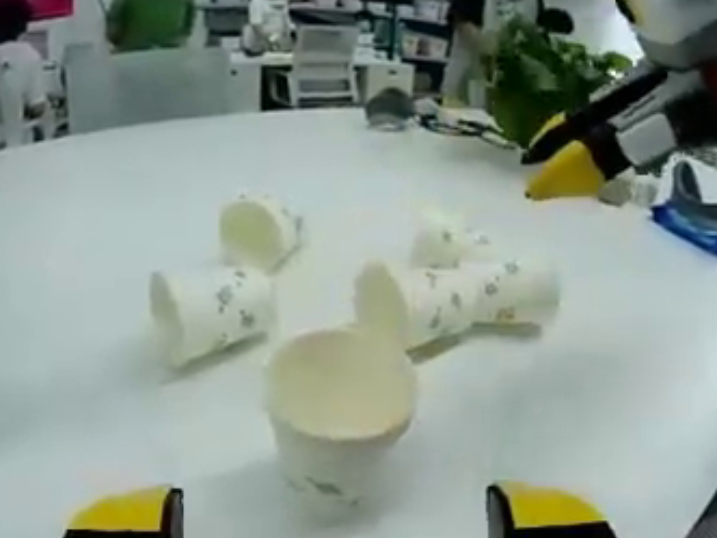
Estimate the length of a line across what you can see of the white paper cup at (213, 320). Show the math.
True size ≈ 6.0 cm
Endpoints: (208, 269), (217, 351)
Size in the image = √((217 - 208)² + (351 - 269)²) = 82 px
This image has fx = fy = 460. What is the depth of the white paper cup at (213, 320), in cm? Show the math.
Depth = focal length × true size / size in the image = 460 × 6.0 / 82 = 33.7 cm
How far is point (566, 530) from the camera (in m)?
0.08
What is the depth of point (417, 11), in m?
4.89
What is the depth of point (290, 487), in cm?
25.2
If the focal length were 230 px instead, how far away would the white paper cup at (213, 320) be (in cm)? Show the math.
Depth = focal length × true size / size in the image = 230 × 6.0 / 82 = 16.8 cm
